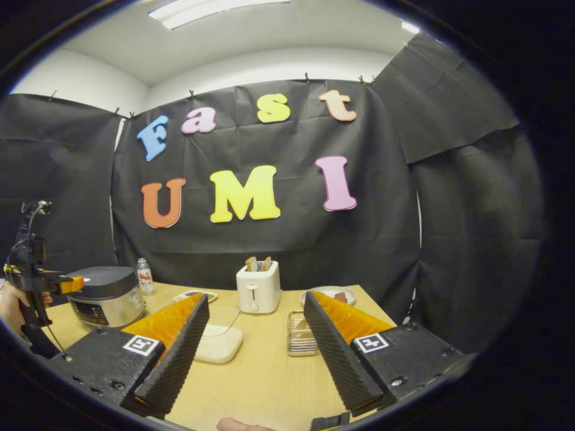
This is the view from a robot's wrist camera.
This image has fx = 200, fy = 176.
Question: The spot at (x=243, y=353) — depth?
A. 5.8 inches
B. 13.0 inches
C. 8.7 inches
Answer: B.

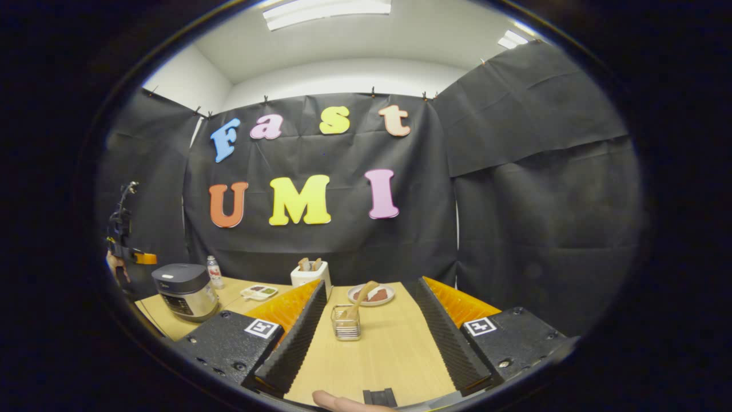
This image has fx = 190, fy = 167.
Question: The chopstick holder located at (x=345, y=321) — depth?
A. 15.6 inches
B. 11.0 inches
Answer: A.

